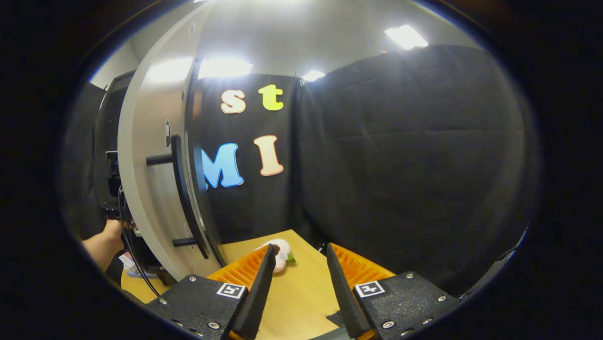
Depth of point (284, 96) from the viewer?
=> About 114.5 cm.
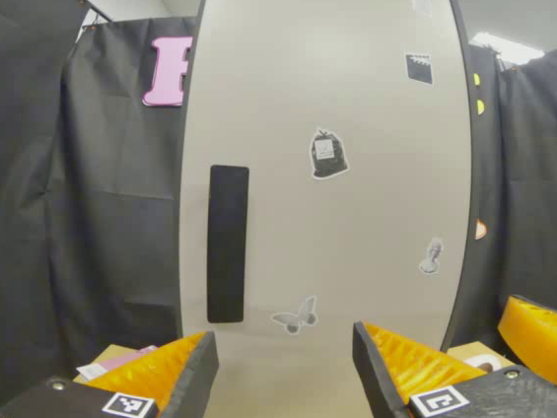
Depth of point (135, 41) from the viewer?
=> About 100.8 cm.
